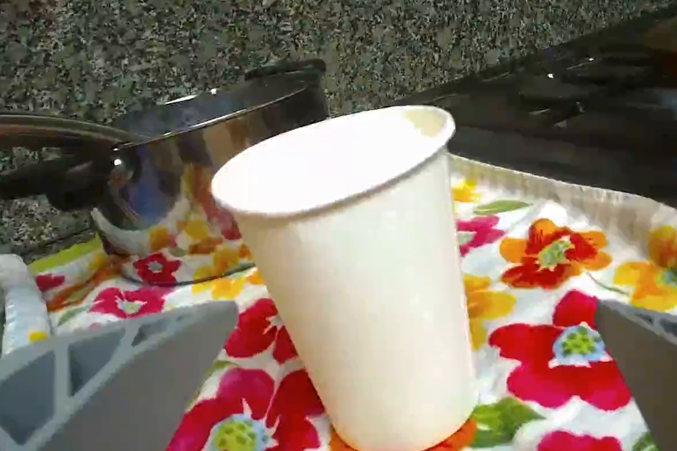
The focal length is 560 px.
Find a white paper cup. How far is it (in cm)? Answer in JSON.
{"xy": [340, 202], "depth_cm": 14.8}
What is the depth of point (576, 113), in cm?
46.9
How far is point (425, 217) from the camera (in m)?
0.16
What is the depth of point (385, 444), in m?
0.19
